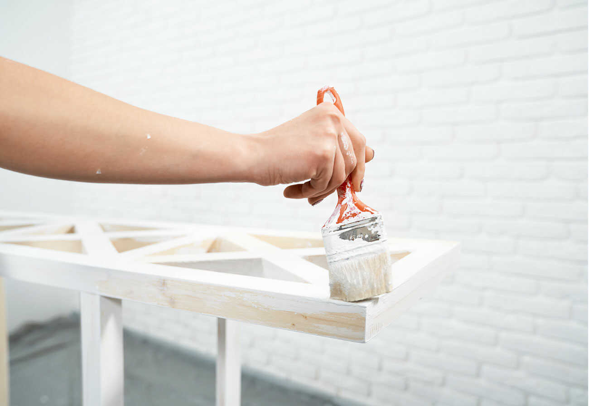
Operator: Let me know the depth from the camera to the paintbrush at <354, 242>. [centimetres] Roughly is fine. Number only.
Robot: 45
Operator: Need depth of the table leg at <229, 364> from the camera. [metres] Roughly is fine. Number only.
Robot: 0.74
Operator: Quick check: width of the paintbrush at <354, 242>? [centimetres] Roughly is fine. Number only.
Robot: 5
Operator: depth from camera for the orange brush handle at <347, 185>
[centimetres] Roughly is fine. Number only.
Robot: 52
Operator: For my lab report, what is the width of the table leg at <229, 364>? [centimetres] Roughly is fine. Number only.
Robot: 3
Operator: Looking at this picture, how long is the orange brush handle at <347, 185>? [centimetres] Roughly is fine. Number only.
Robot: 13
